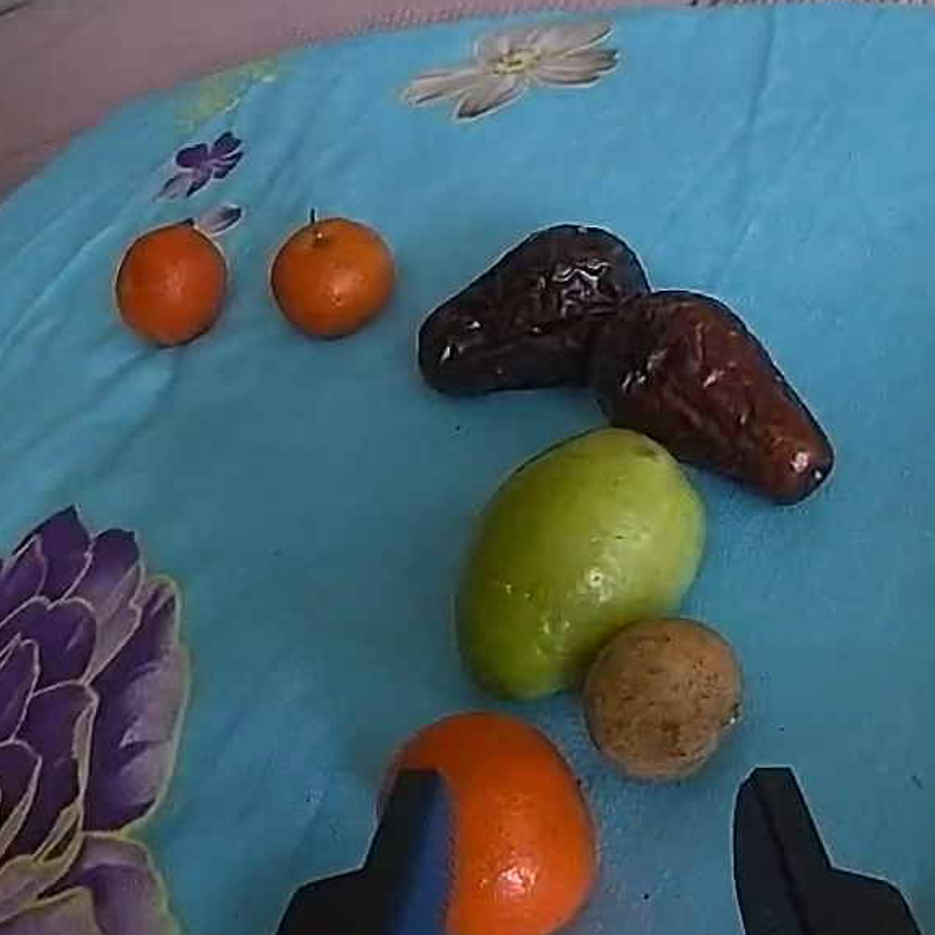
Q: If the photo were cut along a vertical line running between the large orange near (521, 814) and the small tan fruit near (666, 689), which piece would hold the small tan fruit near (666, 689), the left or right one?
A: right
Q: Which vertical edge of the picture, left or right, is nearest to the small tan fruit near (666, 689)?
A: right
